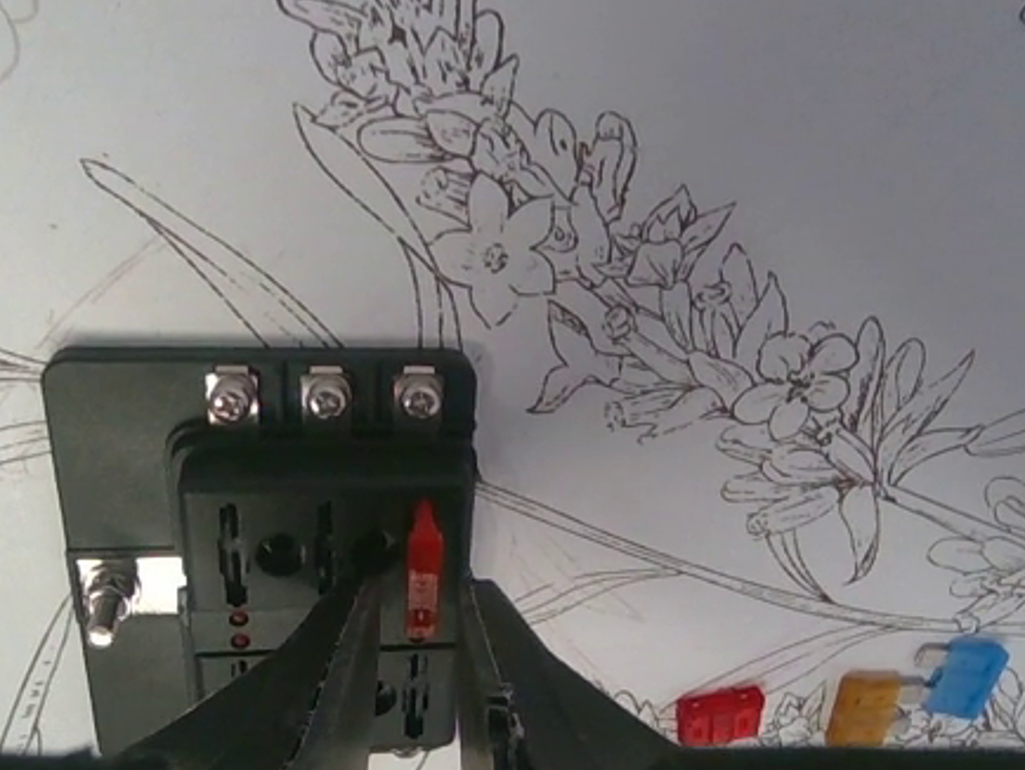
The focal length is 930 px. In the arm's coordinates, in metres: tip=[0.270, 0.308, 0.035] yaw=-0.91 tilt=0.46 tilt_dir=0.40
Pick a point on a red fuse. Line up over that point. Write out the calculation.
Red fuse: pixel (426, 542)
Spot straight below the gripper: (394, 598)
Error right in the image ≈ 0.005 m
Error up in the image ≈ 0.010 m
Image right, in the arm's axes = (cos(yaw), sin(yaw)) = (cos(-0.91), sin(-0.91)) = (0.614, -0.790)
Image up, in the arm's axes = (-sin(yaw), cos(yaw)) = (0.790, 0.614)
Move = error right × image right + error up × image up = 0.005 × (0.614, -0.790) + 0.010 × (0.790, 0.614) = (0.011, 0.002) m
Goal = tip + move = (0.270, 0.308) + (0.011, 0.002) = (0.281, 0.310) m
Length of the move = √(0.011² + 0.002²) = 0.011 m
Already lined up (within 0.02 m)? 0.011 < 0.02, so yes
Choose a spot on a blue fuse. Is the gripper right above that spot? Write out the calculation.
Blue fuse: pixel (967, 669)
Spot straight below the gripper: (394, 598)
Error right in the image ≈ 0.127 m
Error up in the image ≈ -0.043 m
Image right, in the arm's axes = (cos(yaw), sin(yaw)) = (cos(-0.91), sin(-0.91)) = (0.614, -0.790)
Image up, in the arm's axes = (-sin(yaw), cos(yaw)) = (0.790, 0.614)
Move = error right × image right + error up × image up = 0.127 × (0.614, -0.790) + (-0.043) × (0.790, 0.614) = (0.044, -0.127) m
Goal = tip + move = (0.270, 0.308) + (0.044, -0.127) = (0.314, 0.181) m
Length of the move = √(0.044² + (-0.127)²) = 0.134 m
Lined up (within 0.02 m)? 0.134 ≥ 0.02, so no
